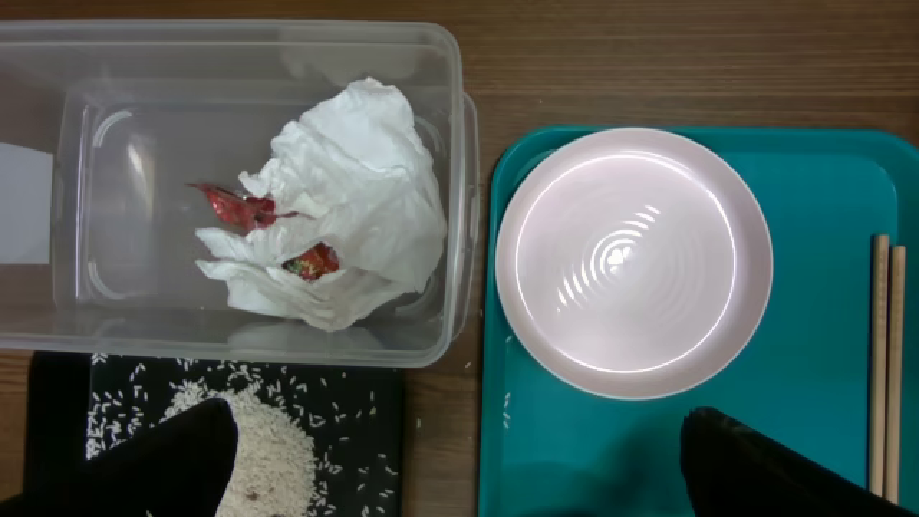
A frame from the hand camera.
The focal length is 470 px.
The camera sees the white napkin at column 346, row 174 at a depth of 32.4 cm.
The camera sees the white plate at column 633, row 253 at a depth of 33.2 cm.
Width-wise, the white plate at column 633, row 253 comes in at 18.4 cm.
